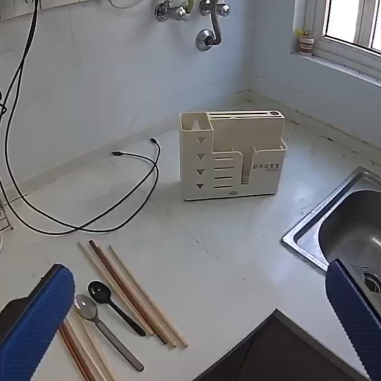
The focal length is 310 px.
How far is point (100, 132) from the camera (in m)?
0.75
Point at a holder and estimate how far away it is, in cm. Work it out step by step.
Position in the image: (231, 155)
Edges: (181, 157), (286, 152)
Span in pixels = sqrt((286 - 181)^2 + (157 - 152)^2) = 105 px
Real span ≈ 21.1 cm
Distance from the camera = focal length * real span / span in pixels = 310 * 21.1 / 105 = 62.3 cm
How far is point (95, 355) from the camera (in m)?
0.39
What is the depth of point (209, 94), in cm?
95.0
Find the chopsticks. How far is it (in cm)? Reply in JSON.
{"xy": [135, 291], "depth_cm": 48.1}
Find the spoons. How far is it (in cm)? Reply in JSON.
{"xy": [112, 337], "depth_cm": 40.9}
